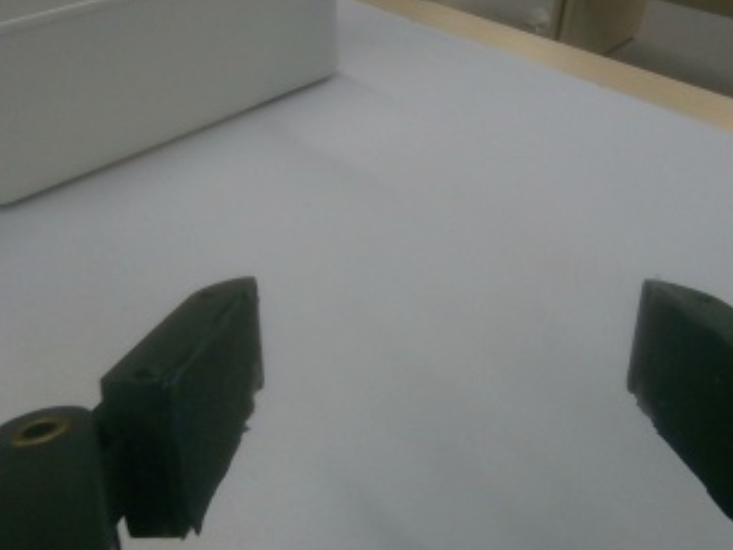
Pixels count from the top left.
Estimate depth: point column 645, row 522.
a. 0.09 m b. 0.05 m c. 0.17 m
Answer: c.
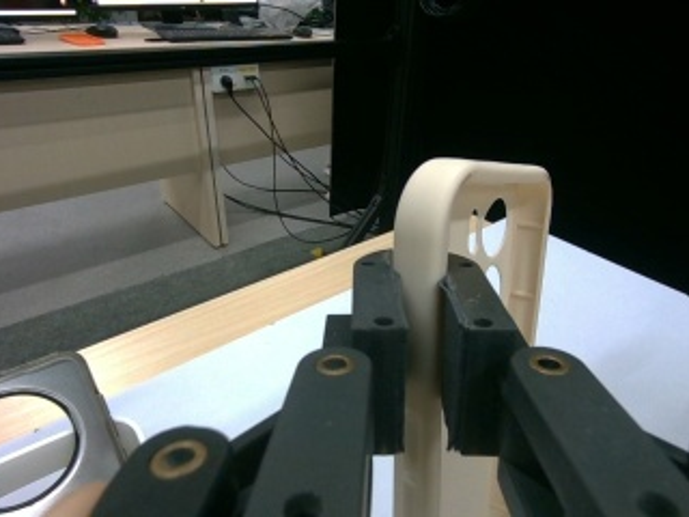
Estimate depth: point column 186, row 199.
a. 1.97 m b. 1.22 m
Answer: a.
